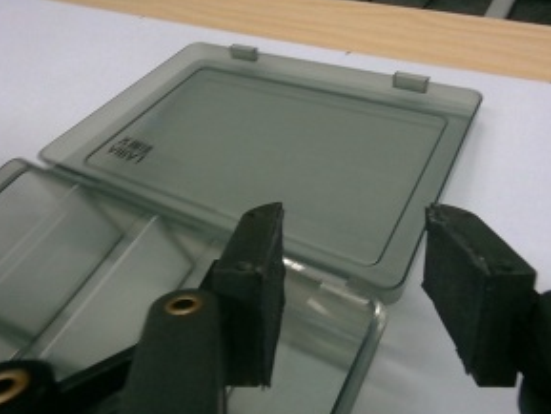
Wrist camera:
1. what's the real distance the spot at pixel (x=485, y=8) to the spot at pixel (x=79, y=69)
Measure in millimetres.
1432
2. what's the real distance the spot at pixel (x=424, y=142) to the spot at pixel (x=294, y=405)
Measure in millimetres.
145
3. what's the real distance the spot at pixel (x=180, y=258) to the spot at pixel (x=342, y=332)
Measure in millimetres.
79
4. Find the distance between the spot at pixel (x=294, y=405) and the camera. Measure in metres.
0.16
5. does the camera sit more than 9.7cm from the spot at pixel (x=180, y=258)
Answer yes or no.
yes
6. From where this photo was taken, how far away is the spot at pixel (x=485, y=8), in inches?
53
